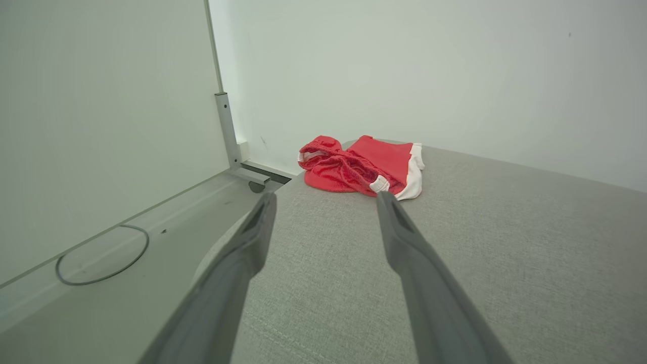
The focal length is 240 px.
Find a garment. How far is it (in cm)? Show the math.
Position in the image: (335, 176)
Opposite edges: (299, 157), (421, 172)
Span in pixels = sqrt((421 - 299)^2 + (172 - 157)^2) = 123 px
Physical span: about 20.4 cm
Distance = focal length * physical span / span in pixels = 240 * 20.4 / 123 = 39.8 cm
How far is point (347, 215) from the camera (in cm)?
32.3
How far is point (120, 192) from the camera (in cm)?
67.7
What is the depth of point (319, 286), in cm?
24.7
